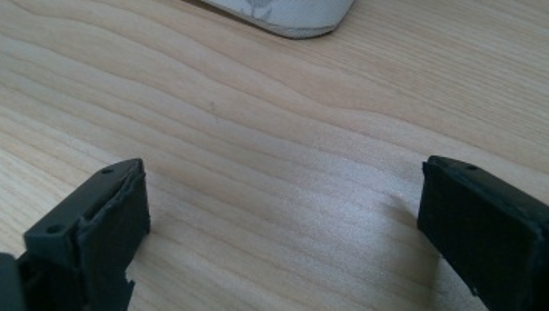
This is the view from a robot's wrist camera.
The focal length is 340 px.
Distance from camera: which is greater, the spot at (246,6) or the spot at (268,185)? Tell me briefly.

It would be the spot at (246,6).

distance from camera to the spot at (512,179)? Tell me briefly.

Close to 0.114 metres.

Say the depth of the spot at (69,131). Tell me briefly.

The spot at (69,131) sits about 0.113 metres away.

